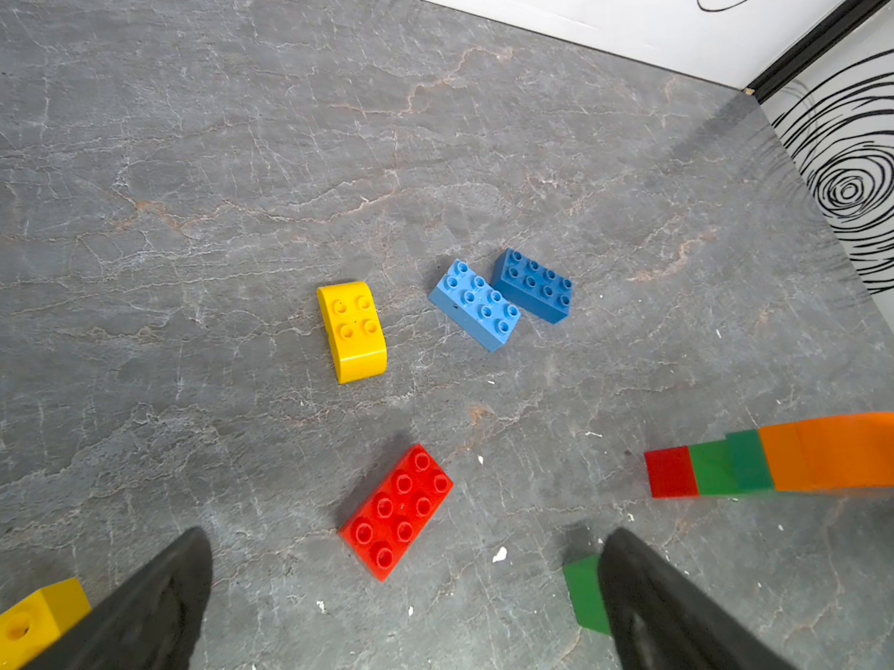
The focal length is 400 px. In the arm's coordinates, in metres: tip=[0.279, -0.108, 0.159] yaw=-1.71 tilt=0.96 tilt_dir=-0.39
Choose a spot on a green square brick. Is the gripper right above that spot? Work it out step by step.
Green square brick: pixel (748, 457)
Going straight down, the gripper lands at: (317, 529)
Gap right in the image ≈ 0.242 m
Gap up in the image ≈ 0.035 m
Image right, in the arm's axes = (cos(yaw), sin(yaw)) = (cos(-1.71), sin(-1.71)) = (-0.139, -0.990)
Image up, in the arm's axes = (-sin(yaw), cos(yaw)) = (0.990, -0.139)
Move = gap right × image right + gap up × image up = 0.242 × (-0.139, -0.990) + 0.035 × (0.990, -0.139) = (0.001, -0.244) m
New position = tip + move = (0.279, -0.108) + (0.001, -0.244) = (0.280, -0.352) m
Distance to move = √(0.001² + (-0.244)²) = 0.244 m
Lined up (within 0.02 m)? 0.244 ≥ 0.02, so no
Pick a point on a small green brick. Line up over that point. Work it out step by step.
Small green brick: pixel (579, 573)
Going straight down, the gripper lands at: (317, 529)
Gap right in the image ≈ 0.163 m
Gap up in the image ≈ -0.025 m
Image right, in the arm's axes = (cos(yaw), sin(yaw)) = (cos(-1.71), sin(-1.71)) = (-0.139, -0.990)
Image up, in the arm's axes = (-sin(yaw), cos(yaw)) = (0.990, -0.139)
Move = gap right × image right + gap up × image up = 0.163 × (-0.139, -0.990) + (-0.025) × (0.990, -0.139) = (-0.047, -0.158) m
New position = tip + move = (0.279, -0.108) + (-0.047, -0.158) = (0.232, -0.266) m
Distance to move = √((-0.047)² + (-0.158)²) = 0.165 m
Lined up already (within 0.02 m)? 0.165 ≥ 0.02, so no
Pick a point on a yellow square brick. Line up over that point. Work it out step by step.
Yellow square brick: pixel (346, 299)
Going straight down, the gripper lands at: (317, 529)
Gap right in the image ≈ 0.005 m
Gap up in the image ≈ 0.126 m
Image right, in the arm's axes = (cos(yaw), sin(yaw)) = (cos(-1.71), sin(-1.71)) = (-0.139, -0.990)
Image up, in the arm's axes = (-sin(yaw), cos(yaw)) = (0.990, -0.139)
Move = gap right × image right + gap up × image up = 0.005 × (-0.139, -0.990) + 0.126 × (0.990, -0.139) = (0.124, -0.022) m
New position = tip + move = (0.279, -0.108) + (0.124, -0.022) = (0.403, -0.130) m
Distance to move = √(0.124² + (-0.022)²) = 0.126 m
Lined up already (within 0.02 m)? 0.126 ≥ 0.02, so no
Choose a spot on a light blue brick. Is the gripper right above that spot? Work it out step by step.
Light blue brick: pixel (463, 294)
Going straight down, the gripper lands at: (317, 529)
Gap right in the image ≈ 0.089 m
Gap up in the image ≈ 0.144 m
Image right, in the arm's axes = (cos(yaw), sin(yaw)) = (cos(-1.71), sin(-1.71)) = (-0.139, -0.990)
Image up, in the arm's axes = (-sin(yaw), cos(yaw)) = (0.990, -0.139)
Move = gap right × image right + gap up × image up = 0.089 × (-0.139, -0.990) + 0.144 × (0.990, -0.139) = (0.130, -0.108) m
New position = tip + move = (0.279, -0.108) + (0.130, -0.108) = (0.409, -0.216) m
Distance to move = √(0.130² + (-0.108)²) = 0.169 m
Lined up (within 0.02 m)? 0.169 ≥ 0.02, so no
